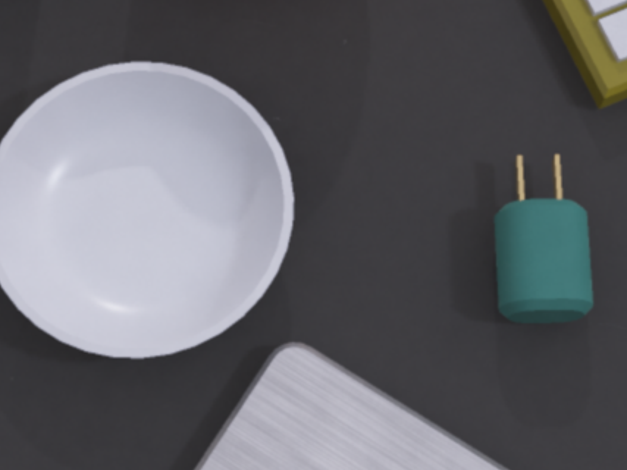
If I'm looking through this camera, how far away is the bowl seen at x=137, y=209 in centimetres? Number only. 51.0
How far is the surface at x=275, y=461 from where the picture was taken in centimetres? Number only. 47.6
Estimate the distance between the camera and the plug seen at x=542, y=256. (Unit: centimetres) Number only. 48.5
